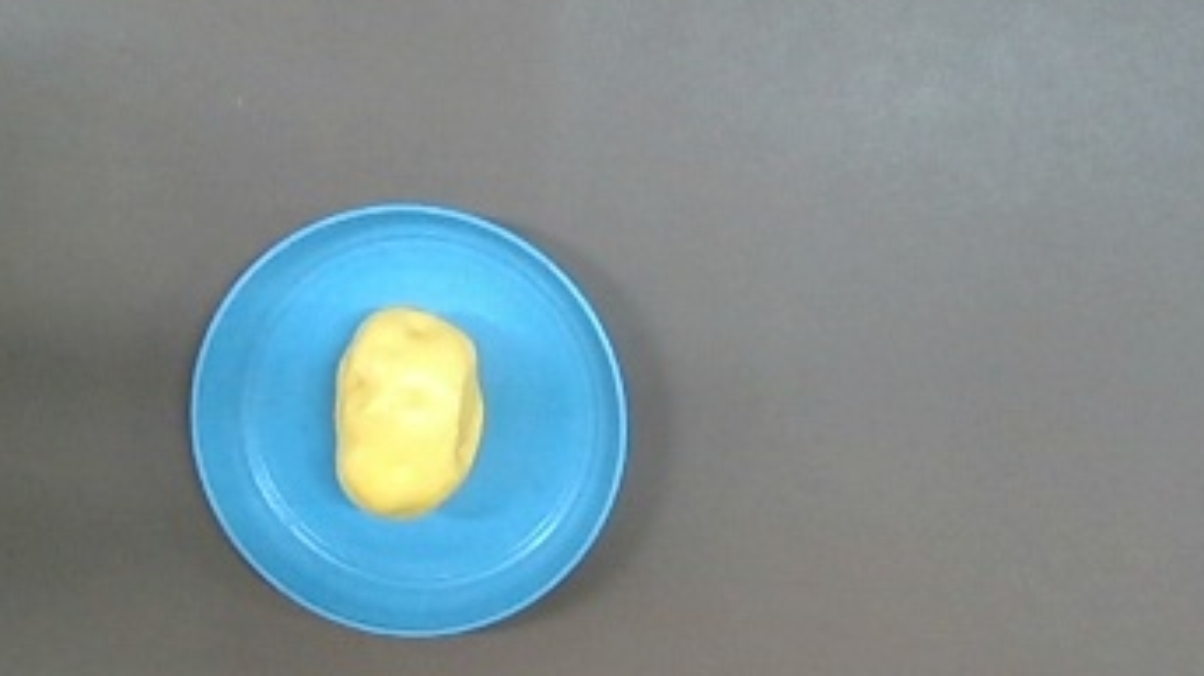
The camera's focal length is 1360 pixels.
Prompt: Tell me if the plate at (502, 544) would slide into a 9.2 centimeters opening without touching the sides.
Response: No

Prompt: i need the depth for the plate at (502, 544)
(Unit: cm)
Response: 64.1 centimeters

